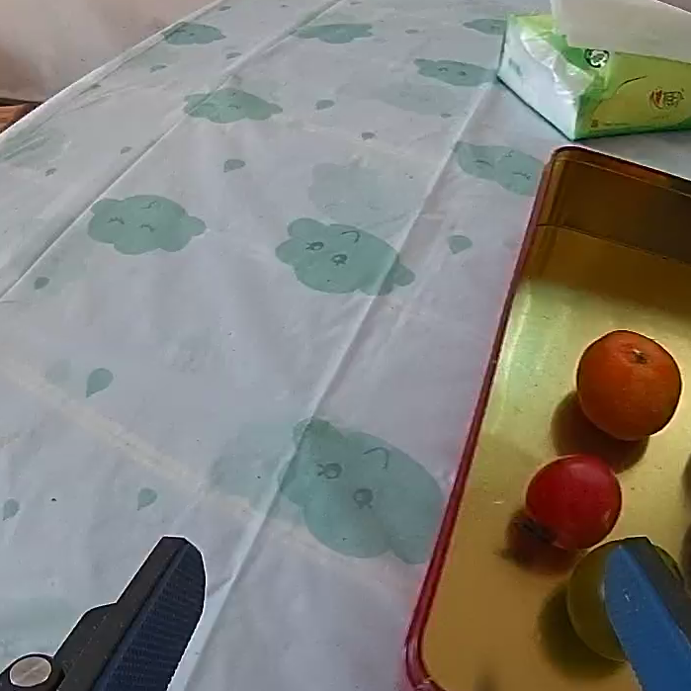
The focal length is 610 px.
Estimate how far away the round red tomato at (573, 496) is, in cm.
19.5
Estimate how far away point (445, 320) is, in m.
0.254
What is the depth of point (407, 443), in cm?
21.8
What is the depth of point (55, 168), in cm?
31.2
